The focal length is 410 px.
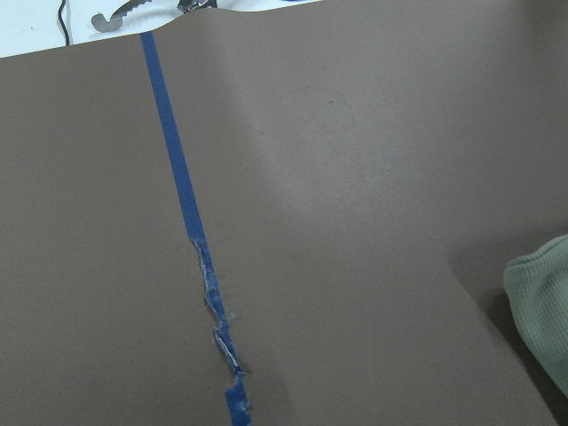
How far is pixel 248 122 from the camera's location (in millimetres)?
300

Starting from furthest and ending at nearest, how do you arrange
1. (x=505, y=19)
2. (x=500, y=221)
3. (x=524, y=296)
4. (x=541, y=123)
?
(x=505, y=19)
(x=541, y=123)
(x=500, y=221)
(x=524, y=296)

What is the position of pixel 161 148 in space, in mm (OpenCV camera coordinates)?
(-85, -46, 287)

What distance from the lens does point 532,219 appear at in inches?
10.60

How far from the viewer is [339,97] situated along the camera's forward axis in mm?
316

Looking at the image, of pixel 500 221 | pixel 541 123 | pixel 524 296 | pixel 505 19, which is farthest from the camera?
pixel 505 19

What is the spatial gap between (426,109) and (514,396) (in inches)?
7.88

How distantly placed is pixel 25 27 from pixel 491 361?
58.6cm

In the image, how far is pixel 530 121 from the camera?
1.017ft

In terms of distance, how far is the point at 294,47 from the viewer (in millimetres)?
340

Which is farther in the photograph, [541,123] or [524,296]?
[541,123]

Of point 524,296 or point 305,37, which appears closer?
point 524,296

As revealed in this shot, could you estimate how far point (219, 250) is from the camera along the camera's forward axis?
0.252 metres

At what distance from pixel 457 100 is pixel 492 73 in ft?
0.155

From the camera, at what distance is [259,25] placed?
1.152 ft

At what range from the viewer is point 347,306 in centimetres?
23.8

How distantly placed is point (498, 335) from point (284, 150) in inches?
6.90

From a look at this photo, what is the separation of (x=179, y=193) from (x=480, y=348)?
20.3cm

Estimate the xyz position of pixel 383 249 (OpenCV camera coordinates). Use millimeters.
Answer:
(62, 21, 256)

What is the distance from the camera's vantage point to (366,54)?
1.114ft

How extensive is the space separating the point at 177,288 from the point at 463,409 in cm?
16.8

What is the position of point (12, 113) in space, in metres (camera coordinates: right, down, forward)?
(-0.197, -0.074, 0.297)
